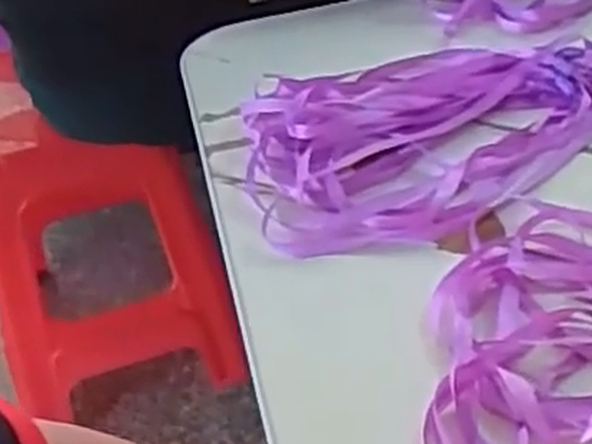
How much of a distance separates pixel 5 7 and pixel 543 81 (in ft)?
2.324

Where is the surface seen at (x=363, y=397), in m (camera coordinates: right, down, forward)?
(0.038, 0.097, 0.524)

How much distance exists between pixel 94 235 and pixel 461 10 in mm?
1235

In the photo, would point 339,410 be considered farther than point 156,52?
No

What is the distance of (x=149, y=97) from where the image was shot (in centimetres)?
115.8

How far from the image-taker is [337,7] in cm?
86.8

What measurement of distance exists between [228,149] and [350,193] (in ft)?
0.402

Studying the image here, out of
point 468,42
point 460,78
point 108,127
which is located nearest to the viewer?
point 460,78

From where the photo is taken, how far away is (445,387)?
0.470 meters

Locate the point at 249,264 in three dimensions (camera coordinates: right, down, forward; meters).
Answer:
(-0.028, 0.026, 0.591)

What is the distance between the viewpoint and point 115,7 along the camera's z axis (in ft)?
3.462

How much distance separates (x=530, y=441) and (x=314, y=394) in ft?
0.439

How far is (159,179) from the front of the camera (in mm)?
1328

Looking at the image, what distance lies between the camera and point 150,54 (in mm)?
1092

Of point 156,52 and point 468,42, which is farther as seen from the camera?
point 156,52

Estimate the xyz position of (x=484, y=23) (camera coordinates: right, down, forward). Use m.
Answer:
(0.163, -0.171, 0.806)

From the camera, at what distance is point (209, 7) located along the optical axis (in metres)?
1.029

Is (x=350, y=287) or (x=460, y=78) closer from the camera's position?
(x=350, y=287)

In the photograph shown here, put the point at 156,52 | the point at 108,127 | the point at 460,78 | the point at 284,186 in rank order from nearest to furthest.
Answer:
the point at 284,186
the point at 460,78
the point at 156,52
the point at 108,127

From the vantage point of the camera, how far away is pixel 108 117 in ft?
3.981

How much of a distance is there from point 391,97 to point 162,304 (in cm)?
77.8

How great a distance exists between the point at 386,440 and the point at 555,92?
0.306 metres

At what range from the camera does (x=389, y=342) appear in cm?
53.3
